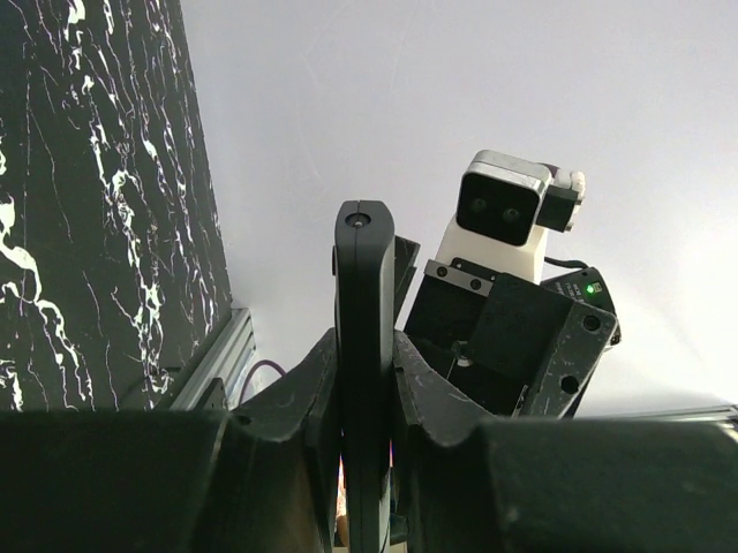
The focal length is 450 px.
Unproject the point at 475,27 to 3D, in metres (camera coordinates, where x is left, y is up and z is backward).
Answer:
(-0.154, 0.374, -0.656)

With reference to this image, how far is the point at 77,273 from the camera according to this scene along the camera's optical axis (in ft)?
1.061

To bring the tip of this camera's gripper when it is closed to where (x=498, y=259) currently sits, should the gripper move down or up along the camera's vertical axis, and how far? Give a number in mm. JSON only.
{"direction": "up", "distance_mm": 31}

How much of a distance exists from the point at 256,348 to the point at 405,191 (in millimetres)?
382

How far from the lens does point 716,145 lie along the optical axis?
0.712 meters

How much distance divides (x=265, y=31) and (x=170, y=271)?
15.47 inches

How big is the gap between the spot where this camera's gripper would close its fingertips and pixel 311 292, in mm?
636

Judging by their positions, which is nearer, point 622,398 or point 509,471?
point 509,471

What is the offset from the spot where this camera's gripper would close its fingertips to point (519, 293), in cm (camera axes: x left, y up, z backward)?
(-7.8, 1.3, -8.1)

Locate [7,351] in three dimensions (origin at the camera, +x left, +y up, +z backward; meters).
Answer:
(0.209, -0.041, -0.255)

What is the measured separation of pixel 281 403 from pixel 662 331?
3.029 feet

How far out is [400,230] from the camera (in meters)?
0.747

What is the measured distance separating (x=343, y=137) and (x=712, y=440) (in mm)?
707

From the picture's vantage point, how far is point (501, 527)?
3.4 centimetres

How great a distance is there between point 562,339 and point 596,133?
618 millimetres

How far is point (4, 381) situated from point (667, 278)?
0.907 meters

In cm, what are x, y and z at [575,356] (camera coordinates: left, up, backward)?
(-9.5, -3.5, -20.8)

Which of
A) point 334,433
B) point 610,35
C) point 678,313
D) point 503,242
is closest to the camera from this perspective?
point 334,433

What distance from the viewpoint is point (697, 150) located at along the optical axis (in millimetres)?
714

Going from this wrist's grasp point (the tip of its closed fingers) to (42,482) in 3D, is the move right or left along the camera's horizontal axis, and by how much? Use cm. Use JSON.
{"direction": "left", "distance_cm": 2.1}

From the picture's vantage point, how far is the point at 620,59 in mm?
670

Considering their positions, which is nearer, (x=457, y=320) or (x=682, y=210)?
(x=457, y=320)

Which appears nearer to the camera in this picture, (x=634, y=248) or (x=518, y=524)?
(x=518, y=524)

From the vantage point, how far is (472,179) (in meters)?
0.232

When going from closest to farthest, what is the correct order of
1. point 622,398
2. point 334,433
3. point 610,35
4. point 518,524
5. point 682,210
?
point 518,524
point 334,433
point 610,35
point 682,210
point 622,398

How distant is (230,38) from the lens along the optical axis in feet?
2.119

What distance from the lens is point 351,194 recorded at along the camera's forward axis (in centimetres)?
72.5
